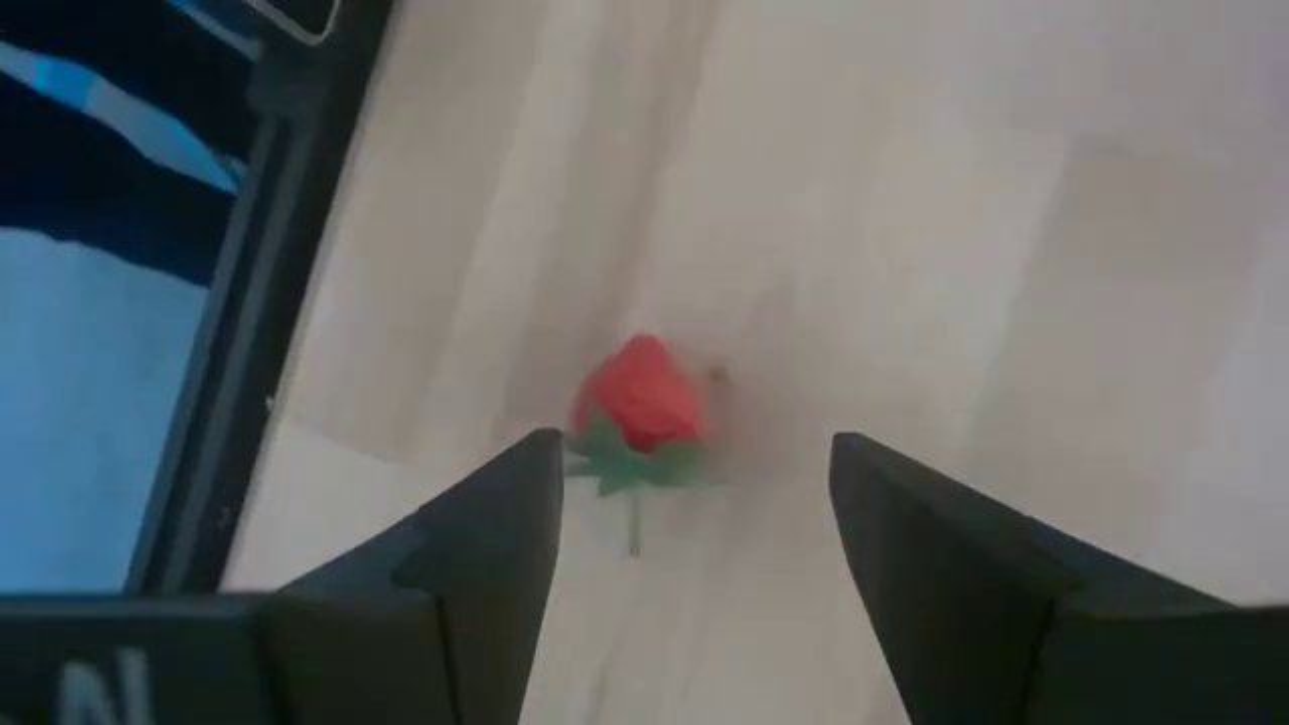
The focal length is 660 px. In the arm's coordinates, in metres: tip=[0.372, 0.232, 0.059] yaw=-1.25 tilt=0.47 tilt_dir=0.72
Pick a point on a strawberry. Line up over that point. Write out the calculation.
Strawberry: at (641, 395)
Where the gripper would land: (731, 443)
Offset right in the picture ≈ -0.022 m
Offset up in the picture ≈ 0.013 m
Picture right, in the arm's axes = (cos(yaw), sin(yaw)) = (cos(-1.25), sin(-1.25)) = (0.315, -0.949)
Picture up, in the arm's axes = (-sin(yaw), cos(yaw)) = (0.949, 0.315)
Move = offset right × picture right + offset up × picture up = -0.022 × (0.315, -0.949) + 0.013 × (0.949, 0.315) = (0.005, 0.025) m
Target = tip + move = (0.372, 0.232) + (0.005, 0.025) = (0.377, 0.257) m
Distance to move = √(0.005² + 0.025²) = 0.025 m
Lined up before the move (within 0.02 m)? 0.025 ≥ 0.02, so no
